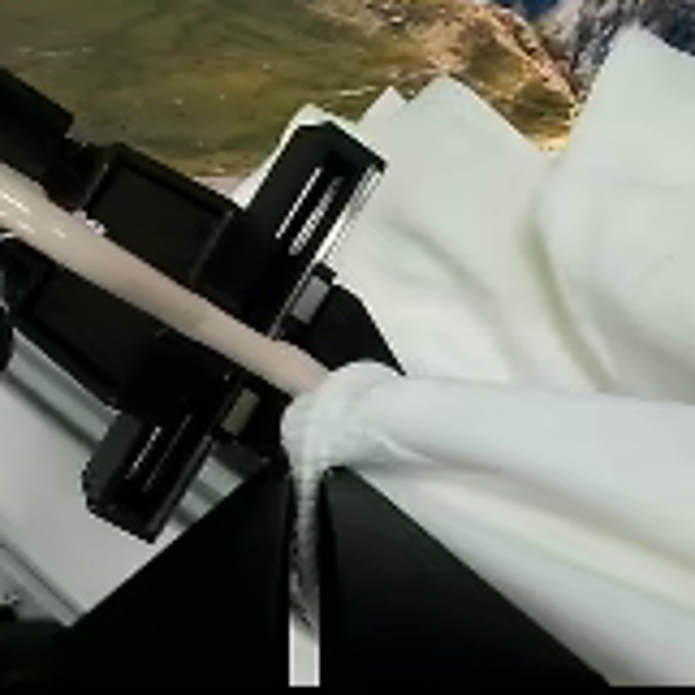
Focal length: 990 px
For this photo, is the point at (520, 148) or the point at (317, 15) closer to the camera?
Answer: The point at (520, 148).
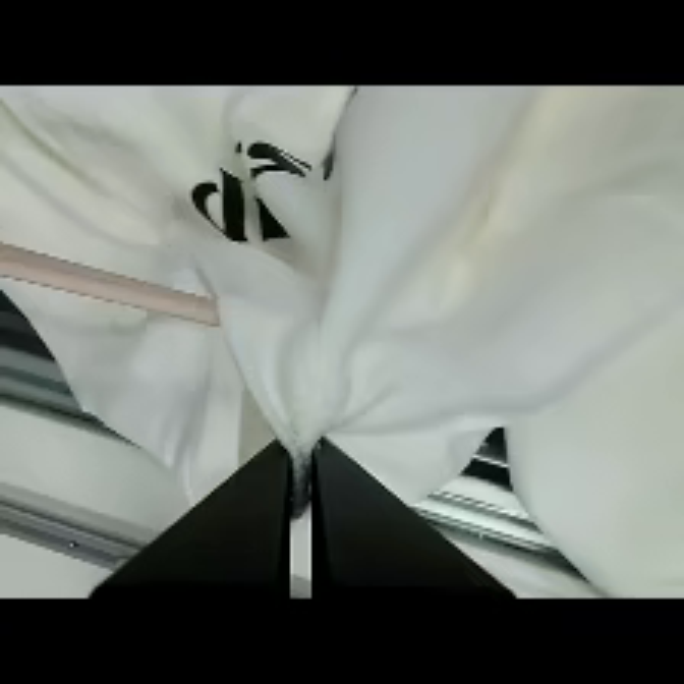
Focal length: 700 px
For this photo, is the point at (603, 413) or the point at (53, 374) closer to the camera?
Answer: The point at (603, 413).
